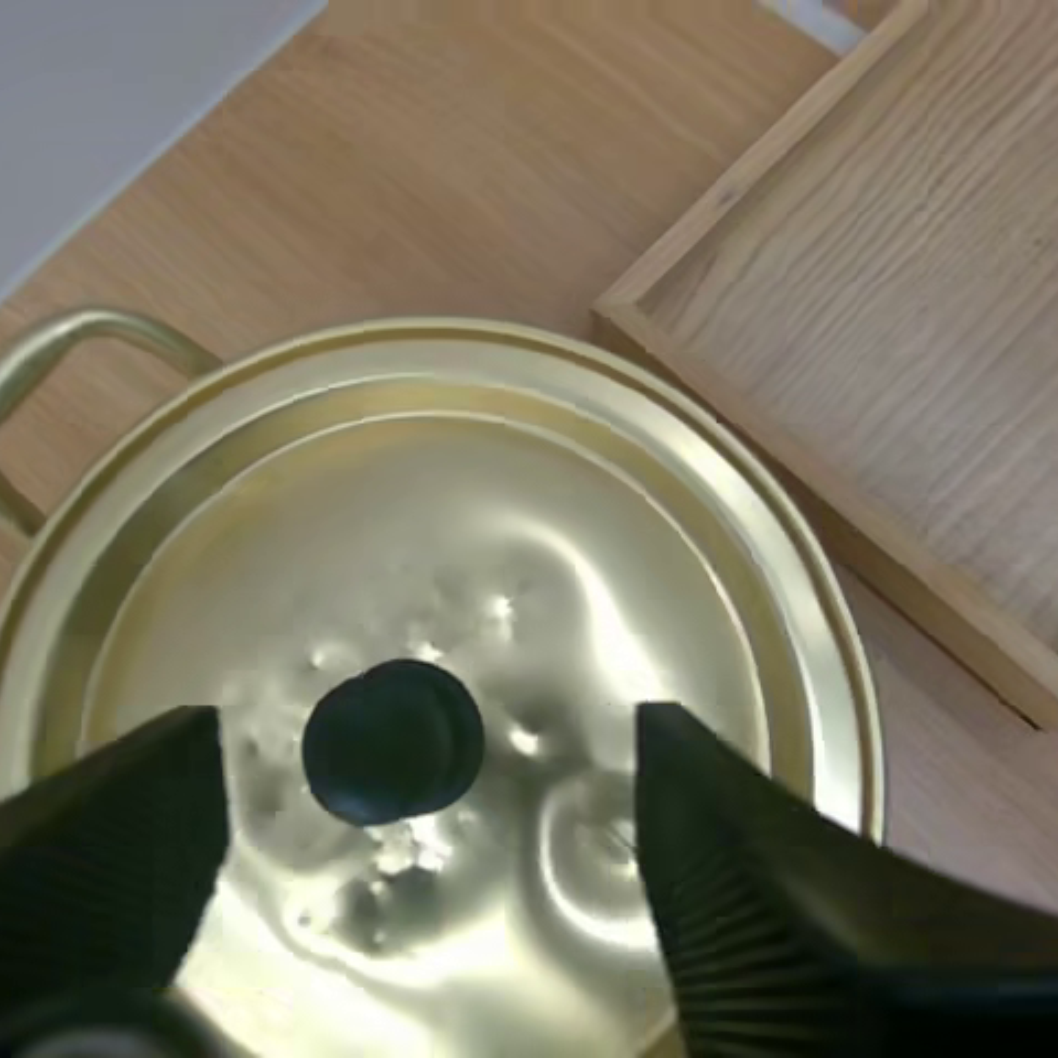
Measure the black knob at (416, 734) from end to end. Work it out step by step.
Real size ≈ 3.0 cm
Endpoints: (305, 763), (478, 719)
Size in pixels = sqrt((478 - 305)^2 + (763 - 719)^2) = 179 px
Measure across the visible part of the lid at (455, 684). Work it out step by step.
Real size ≈ 14.5 cm
Endpoints: (187, 993), (697, 408)
Size in pixels = sqrt((697 - 187)^2 + (993 - 408)^2) = 776 px
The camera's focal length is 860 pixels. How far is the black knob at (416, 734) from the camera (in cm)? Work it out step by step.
Distance from the camera = focal length * real size / size in pixels = 860 * 3.0 / 179 = 14.4 cm
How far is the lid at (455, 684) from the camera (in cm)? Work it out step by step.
Distance from the camera = focal length * real size / size in pixels = 860 * 14.5 / 776 = 16.1 cm
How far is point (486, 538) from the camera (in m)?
0.167
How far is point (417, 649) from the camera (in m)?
0.160
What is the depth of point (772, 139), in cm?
23.3
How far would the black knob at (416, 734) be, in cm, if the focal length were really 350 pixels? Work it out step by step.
Distance from the camera = focal length * real size / size in pixels = 350 * 3.0 / 179 = 5.9 cm
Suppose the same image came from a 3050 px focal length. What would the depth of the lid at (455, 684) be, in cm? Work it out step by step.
Distance from the camera = focal length * real size / size in pixels = 3050 * 14.5 / 776 = 57.0 cm
